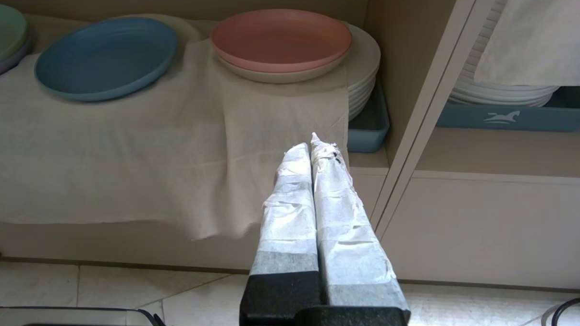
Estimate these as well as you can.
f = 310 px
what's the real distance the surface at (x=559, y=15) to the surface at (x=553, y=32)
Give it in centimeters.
Around 1.8 cm.

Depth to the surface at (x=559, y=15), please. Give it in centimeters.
It's 33.1 cm away.

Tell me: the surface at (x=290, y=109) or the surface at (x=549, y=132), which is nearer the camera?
I'd say the surface at (x=290, y=109).

